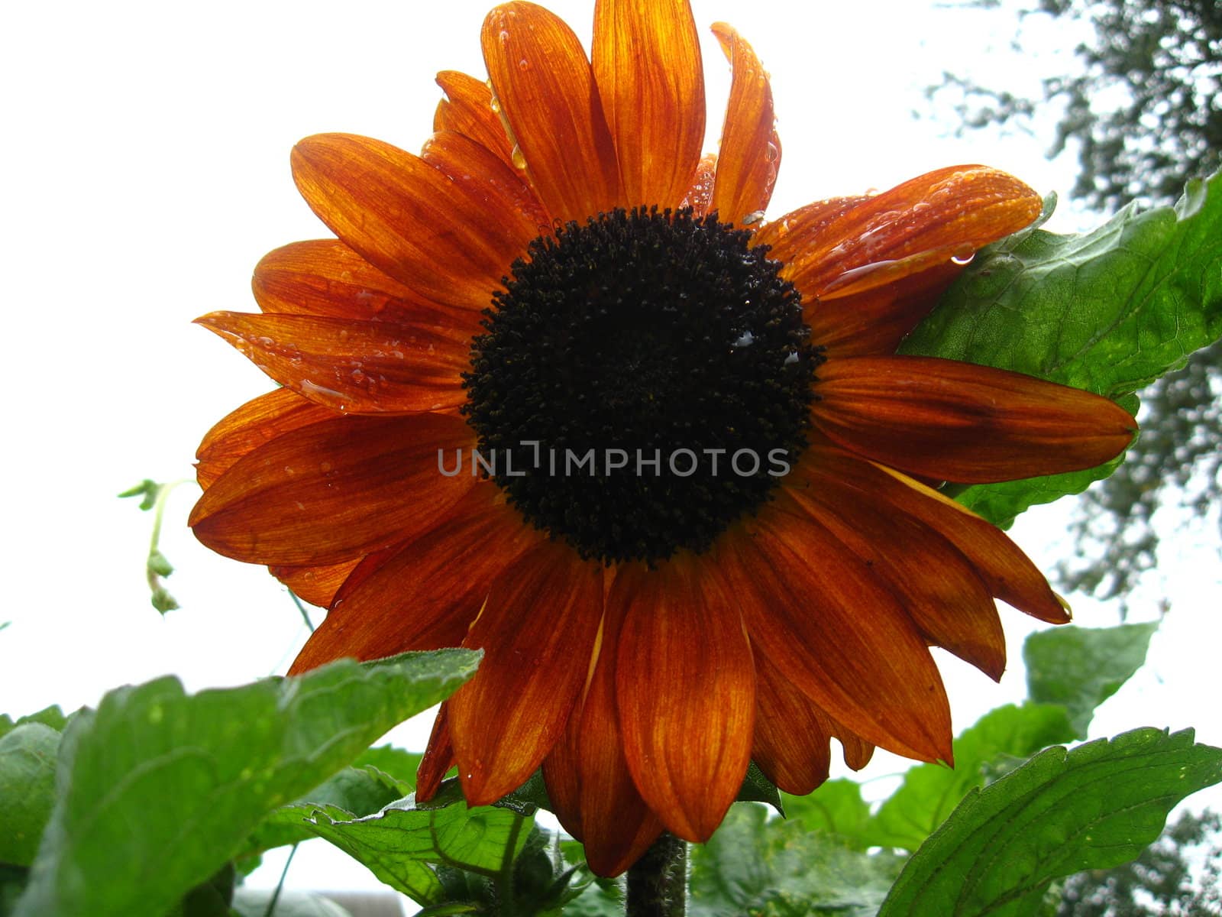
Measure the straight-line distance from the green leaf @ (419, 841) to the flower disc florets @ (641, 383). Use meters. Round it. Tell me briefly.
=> Straight line: 0.09 m.
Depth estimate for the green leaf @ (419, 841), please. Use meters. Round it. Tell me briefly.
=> Roughly 0.28 m from the viewpoint.
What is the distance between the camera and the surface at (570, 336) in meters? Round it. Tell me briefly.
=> 0.29 m.
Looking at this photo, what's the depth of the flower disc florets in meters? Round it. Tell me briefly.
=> Roughly 0.28 m.
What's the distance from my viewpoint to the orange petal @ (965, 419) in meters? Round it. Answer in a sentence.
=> The camera is 0.26 m from the orange petal @ (965, 419).
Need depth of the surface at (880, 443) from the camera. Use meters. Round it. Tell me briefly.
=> About 0.27 m.
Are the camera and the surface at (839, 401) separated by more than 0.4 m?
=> nope
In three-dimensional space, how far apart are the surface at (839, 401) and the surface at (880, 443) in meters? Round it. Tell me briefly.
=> approx 0.01 m
